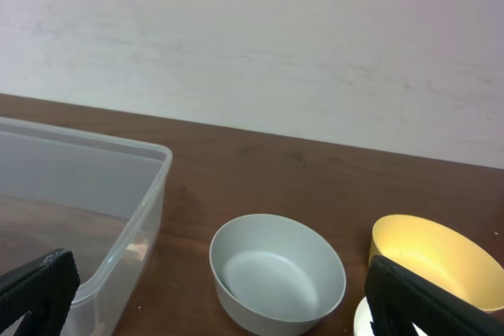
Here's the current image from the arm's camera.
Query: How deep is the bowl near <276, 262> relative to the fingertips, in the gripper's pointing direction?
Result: 7.0 in.
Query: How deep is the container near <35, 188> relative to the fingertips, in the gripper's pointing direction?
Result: 9.5 in.
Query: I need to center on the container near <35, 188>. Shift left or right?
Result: Left.
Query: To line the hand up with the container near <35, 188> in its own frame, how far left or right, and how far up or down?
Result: Left 8.5 in, down 3.9 in.
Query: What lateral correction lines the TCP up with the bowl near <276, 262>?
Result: Right 2.5 in.
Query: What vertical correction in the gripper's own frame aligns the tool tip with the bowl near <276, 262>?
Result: Down 6.1 in.
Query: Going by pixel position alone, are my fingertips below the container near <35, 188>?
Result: Yes.
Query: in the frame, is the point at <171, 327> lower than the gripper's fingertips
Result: Yes.
